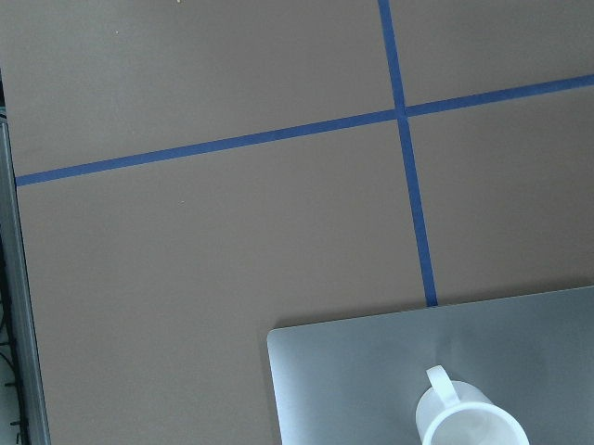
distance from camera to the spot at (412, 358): 40 cm
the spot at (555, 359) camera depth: 39 cm
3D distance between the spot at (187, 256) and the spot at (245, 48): 21 cm
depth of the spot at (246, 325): 42 cm
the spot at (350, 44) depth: 41 cm
